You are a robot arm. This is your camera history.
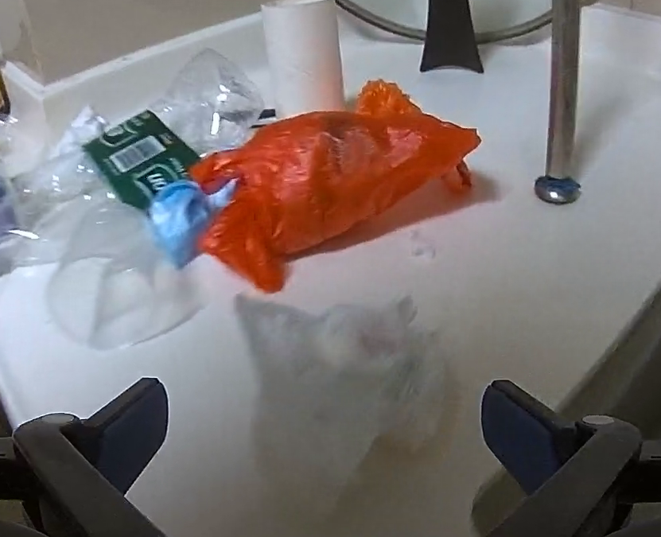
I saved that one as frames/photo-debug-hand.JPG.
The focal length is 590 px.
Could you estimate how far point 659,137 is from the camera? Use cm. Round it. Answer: About 40 centimeters
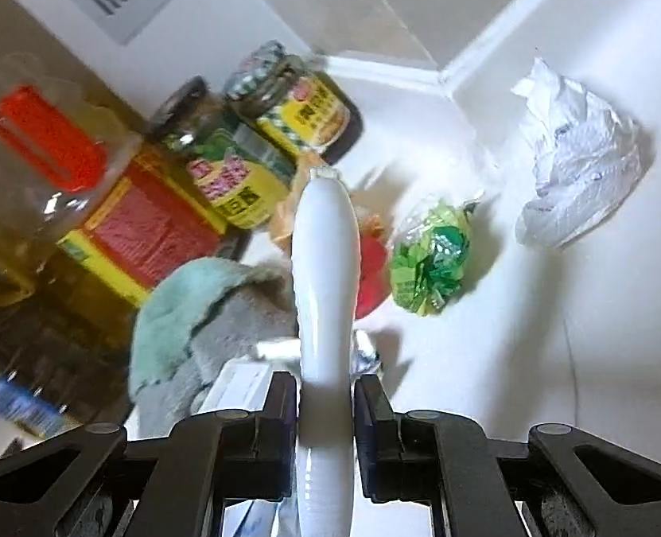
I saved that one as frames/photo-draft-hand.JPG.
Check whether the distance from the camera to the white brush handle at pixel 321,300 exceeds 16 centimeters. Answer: No
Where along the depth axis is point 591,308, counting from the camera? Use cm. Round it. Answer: About 22 centimeters
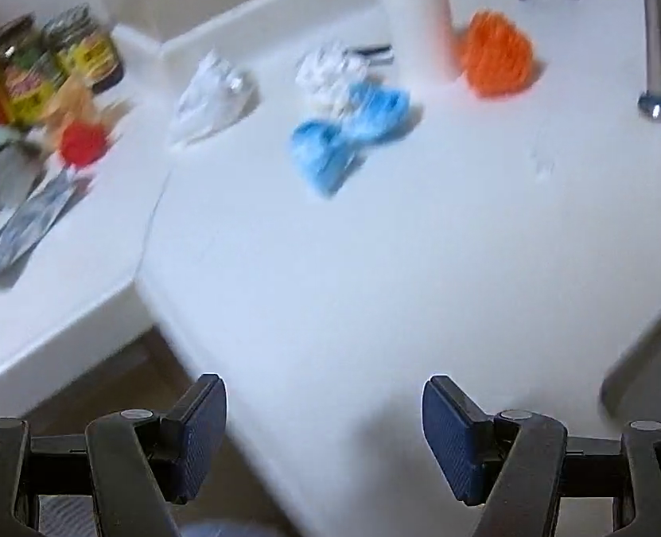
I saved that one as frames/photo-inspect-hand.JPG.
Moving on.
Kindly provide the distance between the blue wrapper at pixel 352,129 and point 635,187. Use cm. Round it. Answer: About 18 centimeters
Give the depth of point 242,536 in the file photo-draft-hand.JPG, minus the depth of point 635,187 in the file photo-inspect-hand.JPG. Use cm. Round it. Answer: -5 centimeters
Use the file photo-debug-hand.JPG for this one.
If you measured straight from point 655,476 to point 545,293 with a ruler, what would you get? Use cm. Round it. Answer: About 21 centimeters
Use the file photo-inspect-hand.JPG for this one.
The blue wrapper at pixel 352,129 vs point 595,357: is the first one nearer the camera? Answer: No
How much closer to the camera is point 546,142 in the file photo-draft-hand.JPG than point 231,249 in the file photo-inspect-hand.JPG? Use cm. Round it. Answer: 9 centimeters
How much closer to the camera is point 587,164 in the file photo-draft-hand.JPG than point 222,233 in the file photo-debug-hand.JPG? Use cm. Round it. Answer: 7 centimeters
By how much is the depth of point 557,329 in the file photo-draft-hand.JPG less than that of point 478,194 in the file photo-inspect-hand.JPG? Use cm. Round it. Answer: 10 centimeters
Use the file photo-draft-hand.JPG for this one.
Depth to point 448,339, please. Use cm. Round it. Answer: About 26 centimeters
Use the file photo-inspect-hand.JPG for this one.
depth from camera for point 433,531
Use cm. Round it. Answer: About 19 centimeters
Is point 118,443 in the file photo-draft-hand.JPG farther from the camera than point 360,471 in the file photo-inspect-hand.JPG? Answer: No
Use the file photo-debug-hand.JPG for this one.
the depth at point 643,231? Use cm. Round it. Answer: About 31 centimeters
